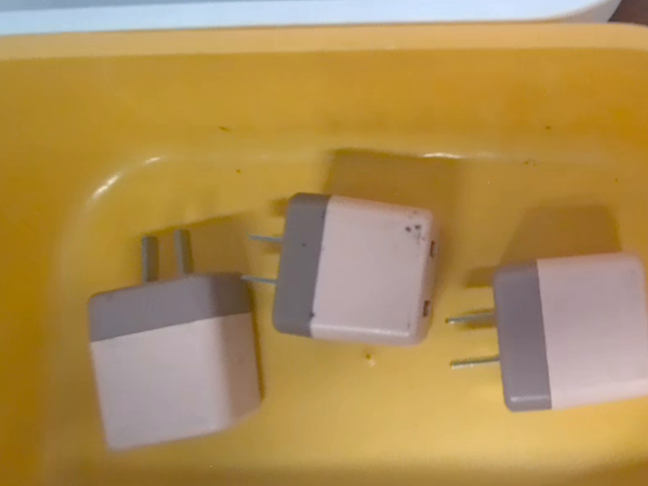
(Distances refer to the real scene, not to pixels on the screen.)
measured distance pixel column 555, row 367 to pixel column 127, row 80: 14.2 cm
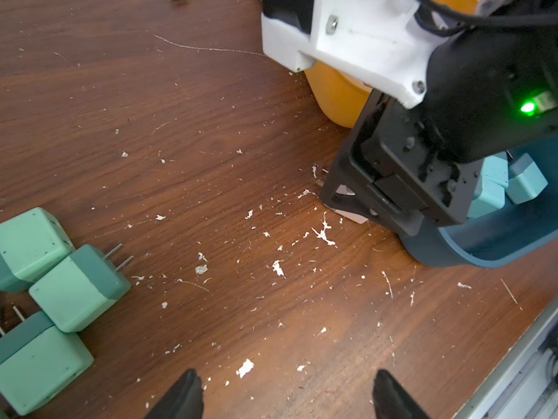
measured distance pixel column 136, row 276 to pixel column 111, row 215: 5.5 cm
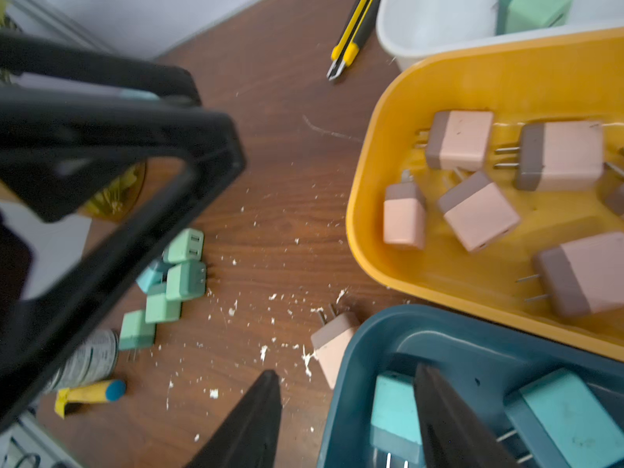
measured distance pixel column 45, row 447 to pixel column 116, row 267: 66.2 cm
